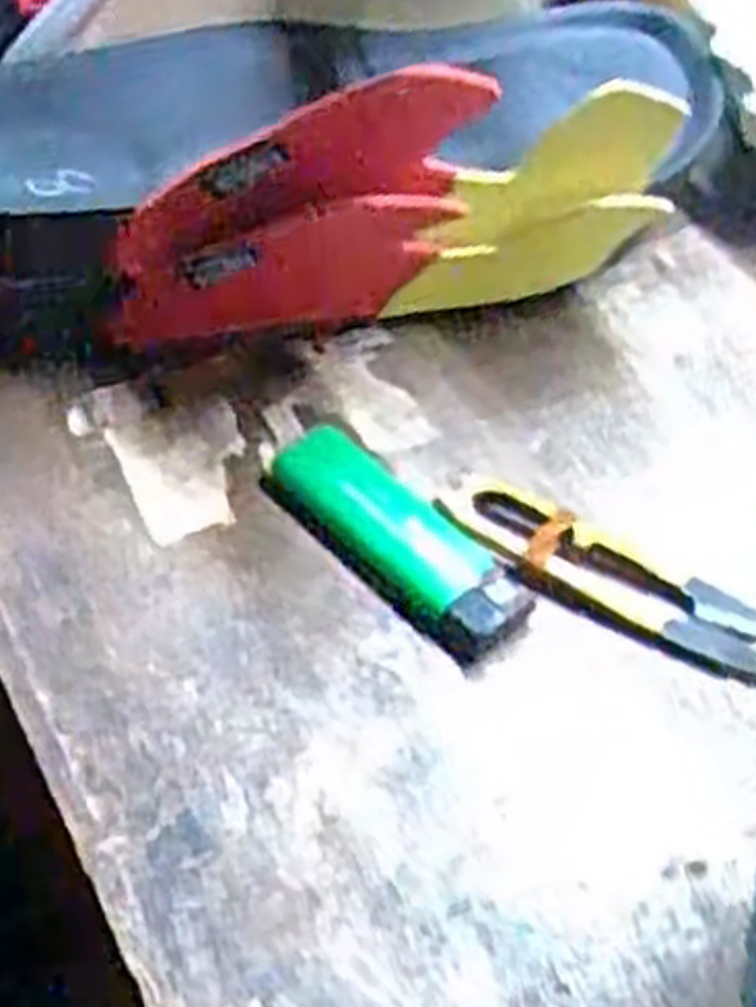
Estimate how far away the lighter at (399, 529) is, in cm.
38.4
